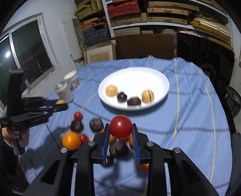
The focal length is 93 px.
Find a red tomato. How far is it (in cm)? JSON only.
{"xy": [120, 126], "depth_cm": 10.8}
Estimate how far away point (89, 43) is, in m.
1.41
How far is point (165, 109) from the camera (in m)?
0.26
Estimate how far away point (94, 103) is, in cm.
33.7
